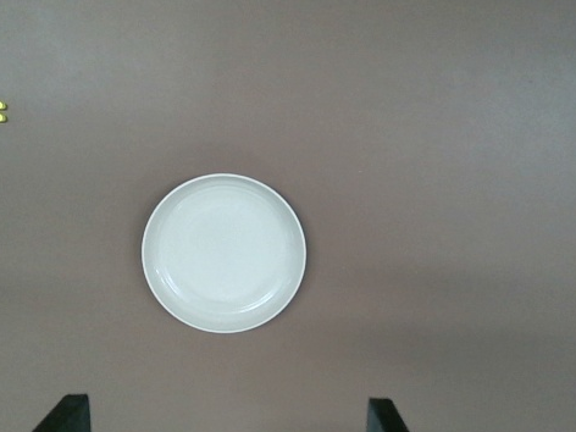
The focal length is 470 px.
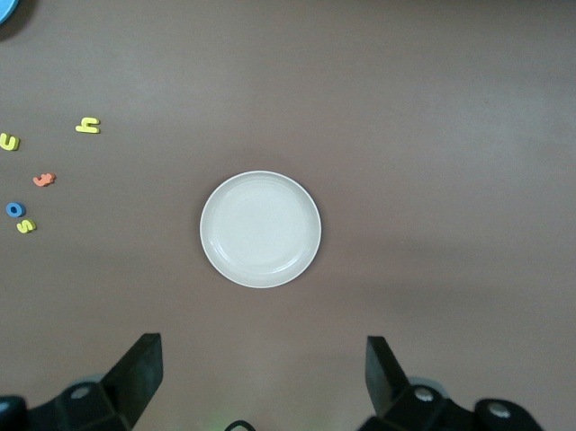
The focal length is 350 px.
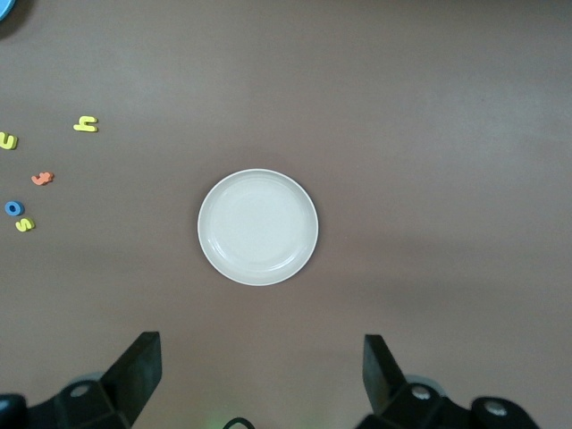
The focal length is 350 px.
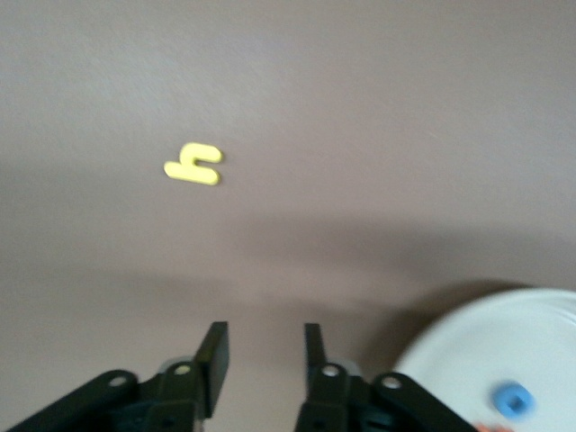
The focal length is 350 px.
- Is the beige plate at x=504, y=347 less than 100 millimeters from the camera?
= no
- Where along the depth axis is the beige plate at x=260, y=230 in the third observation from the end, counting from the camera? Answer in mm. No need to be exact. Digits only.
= 592
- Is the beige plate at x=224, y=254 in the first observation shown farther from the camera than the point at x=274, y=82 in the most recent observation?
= yes
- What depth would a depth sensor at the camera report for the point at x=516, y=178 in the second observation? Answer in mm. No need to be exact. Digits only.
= 584
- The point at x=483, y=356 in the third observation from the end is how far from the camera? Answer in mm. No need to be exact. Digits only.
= 645
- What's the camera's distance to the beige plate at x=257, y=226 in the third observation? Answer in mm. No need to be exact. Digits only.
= 591
